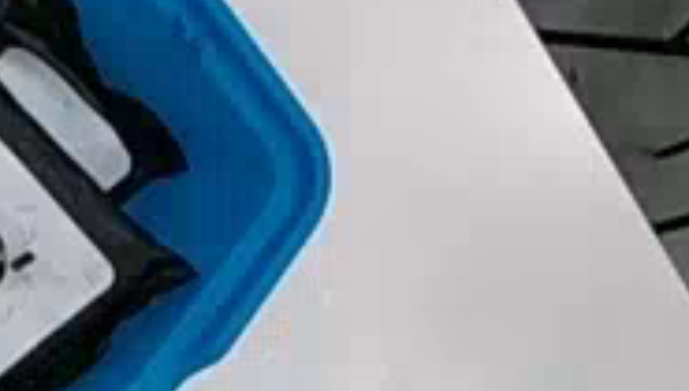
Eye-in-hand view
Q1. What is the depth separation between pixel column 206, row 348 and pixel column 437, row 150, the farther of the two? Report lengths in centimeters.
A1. 17.1 centimetres

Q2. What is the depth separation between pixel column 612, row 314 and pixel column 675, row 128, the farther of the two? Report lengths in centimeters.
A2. 151.7 centimetres

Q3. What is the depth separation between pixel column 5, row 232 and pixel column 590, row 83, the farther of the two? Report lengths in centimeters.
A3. 159.4 centimetres

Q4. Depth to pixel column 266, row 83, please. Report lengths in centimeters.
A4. 24.1 centimetres

